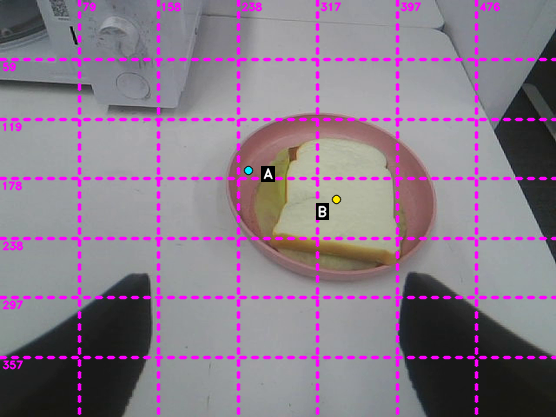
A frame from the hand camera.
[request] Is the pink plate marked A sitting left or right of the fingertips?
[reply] left
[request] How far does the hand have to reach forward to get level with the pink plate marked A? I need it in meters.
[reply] 0.34 m
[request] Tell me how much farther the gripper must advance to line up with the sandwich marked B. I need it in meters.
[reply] 0.26 m
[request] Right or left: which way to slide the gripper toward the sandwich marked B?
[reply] right
